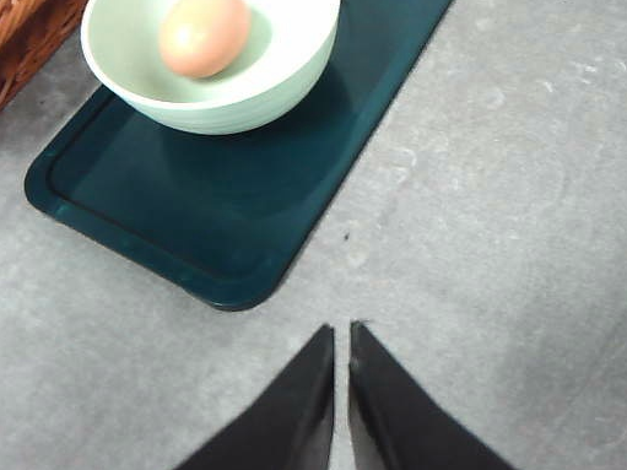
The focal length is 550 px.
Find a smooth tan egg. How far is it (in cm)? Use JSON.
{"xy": [203, 34], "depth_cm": 29.8}
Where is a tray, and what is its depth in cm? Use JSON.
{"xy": [216, 212], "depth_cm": 29.5}
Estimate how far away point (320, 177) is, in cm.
29.8
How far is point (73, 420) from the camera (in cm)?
25.8
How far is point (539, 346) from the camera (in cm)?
25.3
